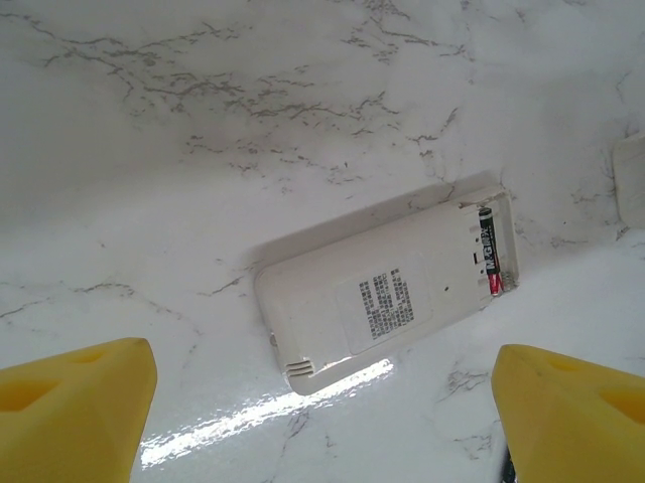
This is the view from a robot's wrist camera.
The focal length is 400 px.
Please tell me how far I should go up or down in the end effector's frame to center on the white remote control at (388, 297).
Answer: 2.7 centimeters down.
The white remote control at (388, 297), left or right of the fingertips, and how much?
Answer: 2.5 centimeters right.
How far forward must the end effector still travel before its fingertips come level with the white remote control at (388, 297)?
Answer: Approximately 6.1 centimeters.
